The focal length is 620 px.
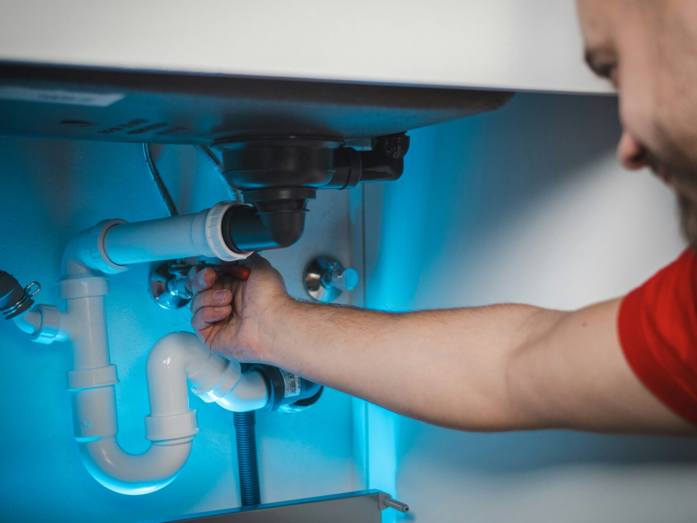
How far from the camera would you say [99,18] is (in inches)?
14.8

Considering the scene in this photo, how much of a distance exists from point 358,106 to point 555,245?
0.30 metres

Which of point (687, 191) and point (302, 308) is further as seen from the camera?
point (302, 308)

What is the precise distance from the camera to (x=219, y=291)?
2.62ft

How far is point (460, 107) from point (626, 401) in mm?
310

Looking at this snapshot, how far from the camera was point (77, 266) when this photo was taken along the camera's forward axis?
0.87 meters

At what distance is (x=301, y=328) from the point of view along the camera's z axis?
741 millimetres

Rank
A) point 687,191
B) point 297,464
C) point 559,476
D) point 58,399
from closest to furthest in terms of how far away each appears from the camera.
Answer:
point 687,191 < point 559,476 < point 58,399 < point 297,464

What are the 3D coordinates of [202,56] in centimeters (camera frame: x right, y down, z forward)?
(-9, -13, 40)

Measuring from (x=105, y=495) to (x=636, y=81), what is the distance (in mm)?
922

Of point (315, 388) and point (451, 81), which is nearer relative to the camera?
point (451, 81)

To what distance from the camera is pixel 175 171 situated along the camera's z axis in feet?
3.27

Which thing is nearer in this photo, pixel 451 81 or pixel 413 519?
pixel 451 81

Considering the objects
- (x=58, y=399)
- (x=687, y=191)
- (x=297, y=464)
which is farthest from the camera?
(x=297, y=464)

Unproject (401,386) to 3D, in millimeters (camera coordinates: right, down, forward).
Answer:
(56, 131, 656)

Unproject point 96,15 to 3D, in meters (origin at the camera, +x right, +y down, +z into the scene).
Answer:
(-0.15, -0.15, 0.38)

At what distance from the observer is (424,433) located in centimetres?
96

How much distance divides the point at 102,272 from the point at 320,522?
50 centimetres

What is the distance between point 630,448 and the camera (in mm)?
649

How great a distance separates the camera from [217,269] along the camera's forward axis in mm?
831

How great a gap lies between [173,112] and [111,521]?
72 centimetres

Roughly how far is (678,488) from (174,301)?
0.72 m

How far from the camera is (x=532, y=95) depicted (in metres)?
0.75
